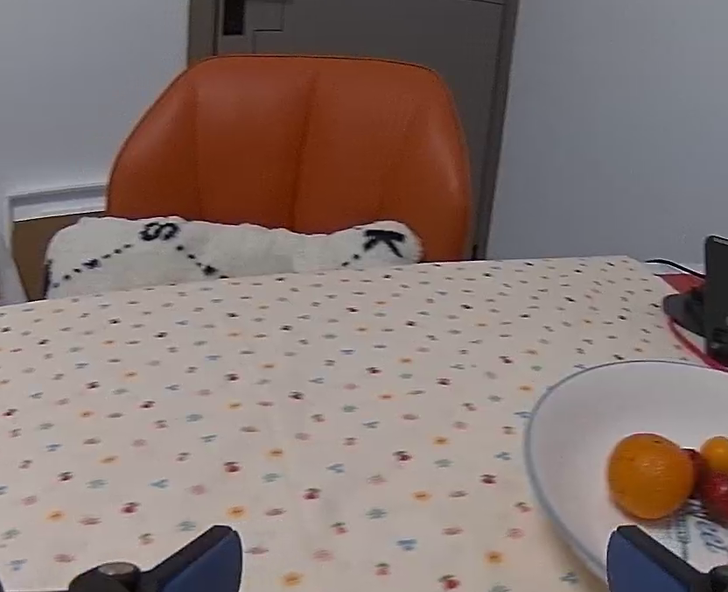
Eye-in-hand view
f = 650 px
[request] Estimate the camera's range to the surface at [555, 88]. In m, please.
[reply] 1.567
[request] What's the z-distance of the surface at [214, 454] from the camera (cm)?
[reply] 32.4
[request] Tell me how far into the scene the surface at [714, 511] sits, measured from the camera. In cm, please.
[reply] 27.0
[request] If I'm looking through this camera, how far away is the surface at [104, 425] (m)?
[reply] 0.342
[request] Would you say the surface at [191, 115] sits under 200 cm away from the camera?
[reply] yes
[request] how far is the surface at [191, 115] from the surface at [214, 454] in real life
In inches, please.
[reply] 24.6
